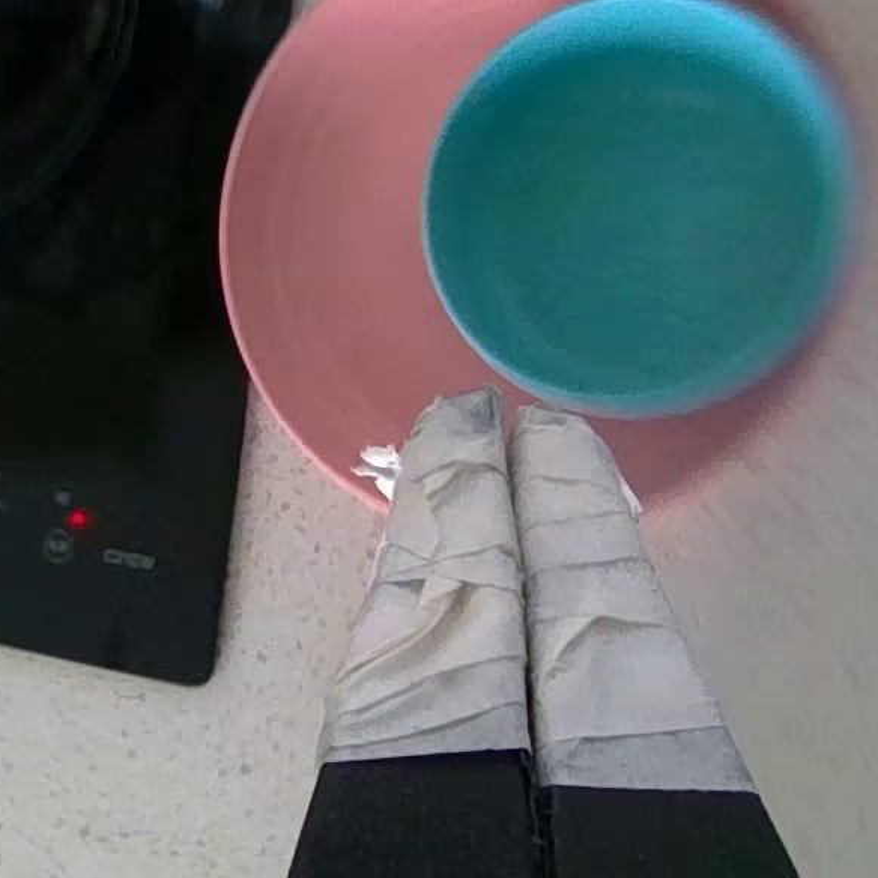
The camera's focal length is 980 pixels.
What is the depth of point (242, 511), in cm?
36.3
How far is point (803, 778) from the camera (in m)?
0.309
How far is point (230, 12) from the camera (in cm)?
35.6
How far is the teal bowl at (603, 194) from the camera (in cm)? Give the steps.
Actual size ≈ 12.0 cm
Edge pixels: (435, 152), (843, 254)
Size in the image = √((843 − 435)² + (254 − 152)²) = 421 px
Depth = focal length × actual size ÷ size in the image = 980 × 12.0 ÷ 421 = 27.9 cm
